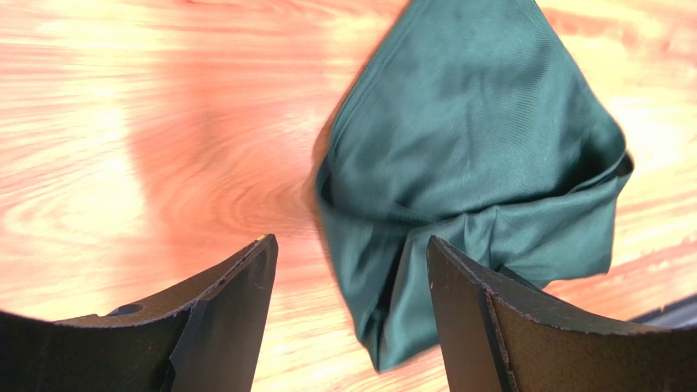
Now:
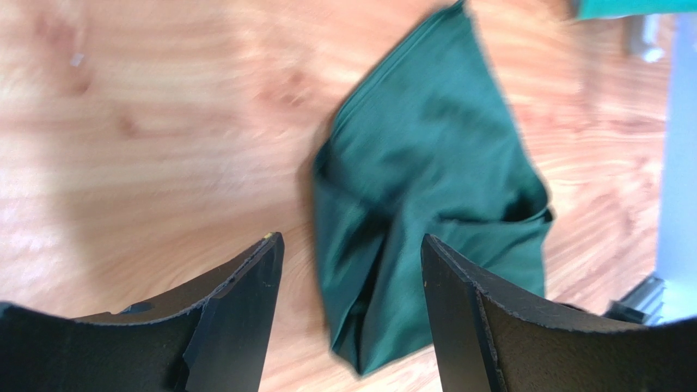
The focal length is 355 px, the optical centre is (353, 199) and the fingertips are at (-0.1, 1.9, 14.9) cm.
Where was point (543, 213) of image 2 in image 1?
[619, 163]
